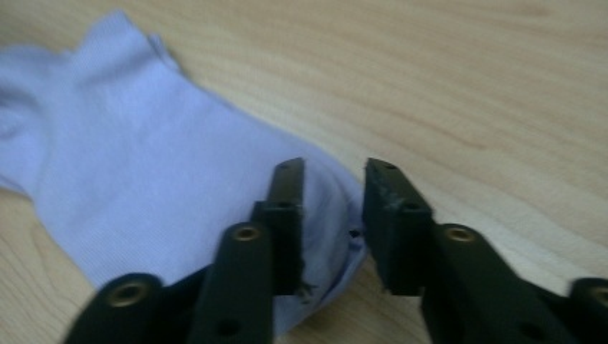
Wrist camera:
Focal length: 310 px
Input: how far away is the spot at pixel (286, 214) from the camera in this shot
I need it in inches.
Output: around 2.9 inches
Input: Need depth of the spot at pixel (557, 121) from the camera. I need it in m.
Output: around 0.138 metres
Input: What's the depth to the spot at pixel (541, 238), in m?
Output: around 0.118 metres
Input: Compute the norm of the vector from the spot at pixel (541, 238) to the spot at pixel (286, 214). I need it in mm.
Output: around 106 millimetres
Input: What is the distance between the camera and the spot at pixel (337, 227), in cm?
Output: around 9.4 centimetres
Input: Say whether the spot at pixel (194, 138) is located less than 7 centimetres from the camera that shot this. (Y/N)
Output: N
